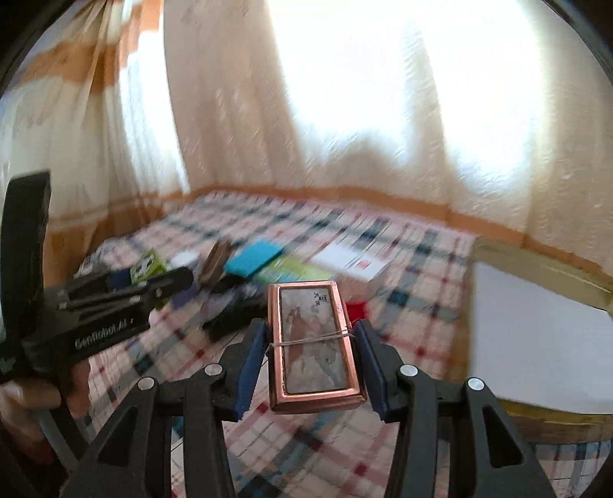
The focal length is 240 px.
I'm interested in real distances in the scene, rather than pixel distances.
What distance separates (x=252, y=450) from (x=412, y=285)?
22.1 centimetres

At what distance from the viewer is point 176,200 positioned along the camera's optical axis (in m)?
0.735

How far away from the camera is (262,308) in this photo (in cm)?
20.7

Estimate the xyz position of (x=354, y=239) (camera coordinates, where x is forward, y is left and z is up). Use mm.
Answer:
(335, -66, 36)

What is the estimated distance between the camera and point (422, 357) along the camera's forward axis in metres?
0.168

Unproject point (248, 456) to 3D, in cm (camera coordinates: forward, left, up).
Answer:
(11.5, 4.1, -12.9)

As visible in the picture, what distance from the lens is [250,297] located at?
20.9 cm

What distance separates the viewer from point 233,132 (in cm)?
47.6

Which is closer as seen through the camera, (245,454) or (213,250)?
(245,454)

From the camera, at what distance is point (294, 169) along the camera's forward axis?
0.448 m

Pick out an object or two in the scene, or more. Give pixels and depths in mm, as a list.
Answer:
- copper-framed little case [316, 345]: 101 mm

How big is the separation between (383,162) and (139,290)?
1.253ft

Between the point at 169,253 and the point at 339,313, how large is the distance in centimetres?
36.5

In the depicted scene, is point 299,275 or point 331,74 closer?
point 299,275

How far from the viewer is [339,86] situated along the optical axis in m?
0.321

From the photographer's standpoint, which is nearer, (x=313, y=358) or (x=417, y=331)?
(x=313, y=358)

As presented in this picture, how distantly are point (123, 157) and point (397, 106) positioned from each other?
3.961 feet

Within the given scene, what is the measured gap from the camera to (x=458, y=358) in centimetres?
13.4
